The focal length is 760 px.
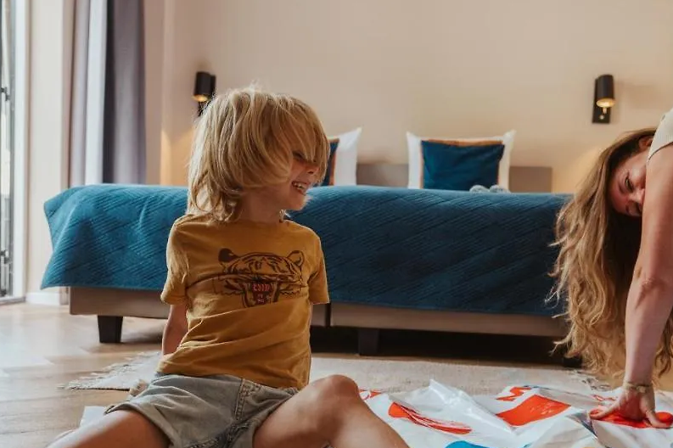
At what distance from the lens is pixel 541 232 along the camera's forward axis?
2.49 meters

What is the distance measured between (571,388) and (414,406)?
0.61m

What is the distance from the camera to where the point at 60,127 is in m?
4.17

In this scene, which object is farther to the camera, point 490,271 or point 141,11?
point 141,11

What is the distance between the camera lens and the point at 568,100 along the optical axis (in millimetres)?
4679

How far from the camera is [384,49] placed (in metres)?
4.82

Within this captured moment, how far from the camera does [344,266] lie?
2.54 meters

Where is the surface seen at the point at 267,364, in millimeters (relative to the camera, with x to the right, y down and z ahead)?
(-103, 211, 1130)

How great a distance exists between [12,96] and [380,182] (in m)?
2.08

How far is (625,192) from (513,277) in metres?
0.91

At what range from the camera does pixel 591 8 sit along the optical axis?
467cm

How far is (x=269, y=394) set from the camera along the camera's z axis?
110 cm

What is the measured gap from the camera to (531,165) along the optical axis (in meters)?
4.71

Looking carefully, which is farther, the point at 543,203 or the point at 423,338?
the point at 423,338

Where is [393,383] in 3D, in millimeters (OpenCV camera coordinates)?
(159, 446, 2109)

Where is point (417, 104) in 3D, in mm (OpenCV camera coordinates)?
(503, -740, 4792)

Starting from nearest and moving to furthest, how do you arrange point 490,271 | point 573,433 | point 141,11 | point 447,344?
point 573,433, point 490,271, point 447,344, point 141,11

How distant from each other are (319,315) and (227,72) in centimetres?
275

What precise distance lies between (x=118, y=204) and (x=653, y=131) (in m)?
1.74

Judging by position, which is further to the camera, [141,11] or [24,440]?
[141,11]

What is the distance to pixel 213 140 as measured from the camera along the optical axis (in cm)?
117

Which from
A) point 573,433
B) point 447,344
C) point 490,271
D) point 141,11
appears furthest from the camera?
point 141,11

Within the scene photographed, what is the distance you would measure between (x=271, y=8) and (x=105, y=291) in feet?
9.15
